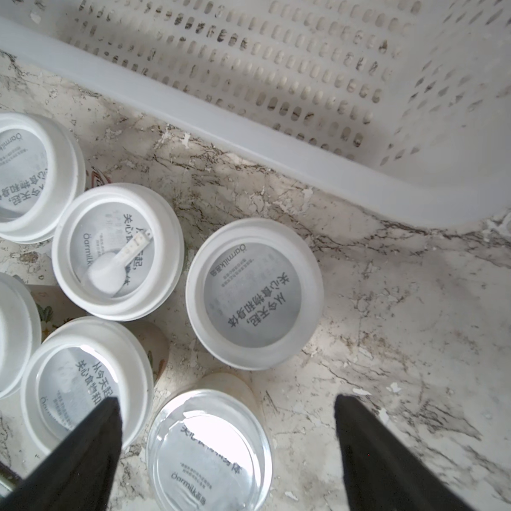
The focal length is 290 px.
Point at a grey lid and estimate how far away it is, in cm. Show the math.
Location: (209, 462)
Edge pixels: (147, 450), (269, 448)
Size in the image = √((269 - 147)² + (450 - 448)²) = 122 px
Actual size ≈ 6.6 cm
Distance = focal length · actual size / size in the image = 290 · 6.6 / 122 = 15.7 cm
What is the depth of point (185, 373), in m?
0.219
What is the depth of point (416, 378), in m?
0.197
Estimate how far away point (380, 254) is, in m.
0.203
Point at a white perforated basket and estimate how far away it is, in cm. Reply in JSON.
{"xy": [405, 103], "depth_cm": 19.2}
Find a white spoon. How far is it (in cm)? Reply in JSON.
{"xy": [107, 272], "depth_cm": 15.5}
